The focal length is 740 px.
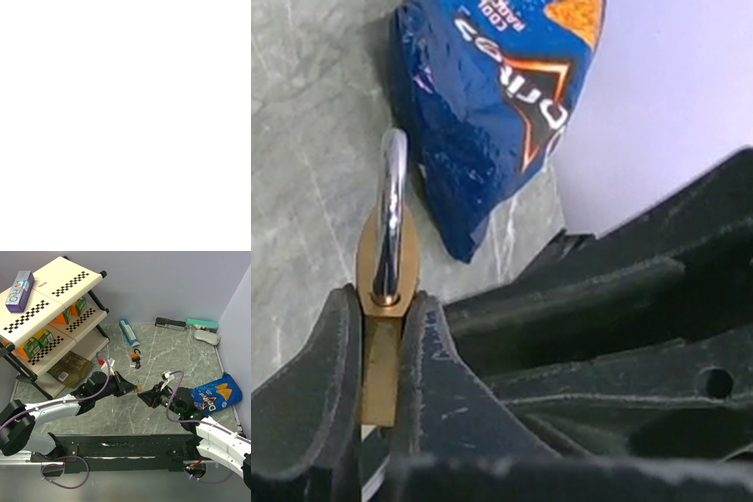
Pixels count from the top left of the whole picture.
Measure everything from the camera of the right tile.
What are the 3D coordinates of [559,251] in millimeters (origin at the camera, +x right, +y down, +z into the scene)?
(50, 0, 672)

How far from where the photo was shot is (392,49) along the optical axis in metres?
0.408

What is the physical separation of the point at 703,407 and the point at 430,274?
0.307m

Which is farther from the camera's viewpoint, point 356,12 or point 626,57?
point 626,57

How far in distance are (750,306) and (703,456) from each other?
4.4 centimetres

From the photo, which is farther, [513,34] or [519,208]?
[519,208]

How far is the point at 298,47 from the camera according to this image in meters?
0.368

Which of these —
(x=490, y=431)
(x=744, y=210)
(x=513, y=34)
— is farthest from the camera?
(x=513, y=34)

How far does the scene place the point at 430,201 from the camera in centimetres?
46.4

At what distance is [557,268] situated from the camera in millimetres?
199

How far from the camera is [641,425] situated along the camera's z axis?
18.2 cm

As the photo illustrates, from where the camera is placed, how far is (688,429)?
7.16 inches

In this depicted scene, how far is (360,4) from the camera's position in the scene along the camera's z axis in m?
0.418

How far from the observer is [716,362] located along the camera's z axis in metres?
0.181

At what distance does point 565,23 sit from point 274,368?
327 millimetres

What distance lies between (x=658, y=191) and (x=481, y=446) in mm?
625

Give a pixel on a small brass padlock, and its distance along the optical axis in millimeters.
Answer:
(387, 276), 128 millimeters

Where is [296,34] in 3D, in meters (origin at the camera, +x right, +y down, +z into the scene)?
(-0.106, -0.112, 0.367)
